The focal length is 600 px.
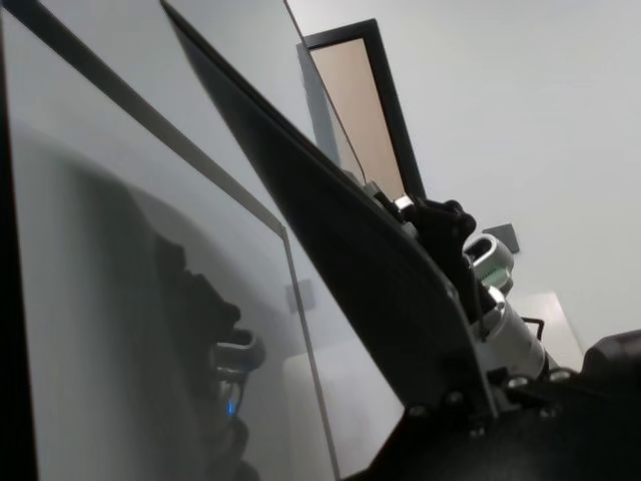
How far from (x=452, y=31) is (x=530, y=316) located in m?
0.906

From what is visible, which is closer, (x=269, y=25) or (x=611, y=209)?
(x=269, y=25)

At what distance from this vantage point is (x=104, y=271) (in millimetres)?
192

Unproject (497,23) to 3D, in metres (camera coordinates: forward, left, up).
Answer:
(1.863, -0.518, 0.699)

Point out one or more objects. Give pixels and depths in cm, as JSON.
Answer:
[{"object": "poster", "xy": [359, 110], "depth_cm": 182.8}]

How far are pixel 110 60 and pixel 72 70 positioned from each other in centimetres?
3.4

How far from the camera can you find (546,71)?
5.932 feet

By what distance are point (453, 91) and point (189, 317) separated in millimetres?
1720

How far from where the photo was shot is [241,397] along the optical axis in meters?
0.280

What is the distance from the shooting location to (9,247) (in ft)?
0.507

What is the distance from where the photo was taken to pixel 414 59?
73.68 inches

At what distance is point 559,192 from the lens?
5.639 feet

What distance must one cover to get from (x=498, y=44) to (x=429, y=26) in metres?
0.219

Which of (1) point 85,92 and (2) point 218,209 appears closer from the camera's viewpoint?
(1) point 85,92

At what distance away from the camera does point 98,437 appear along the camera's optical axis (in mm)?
167

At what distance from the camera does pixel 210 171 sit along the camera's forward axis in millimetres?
320

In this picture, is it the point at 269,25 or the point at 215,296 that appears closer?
the point at 215,296

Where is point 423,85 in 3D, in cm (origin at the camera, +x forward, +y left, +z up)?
(184.7, -29.0, 50.7)
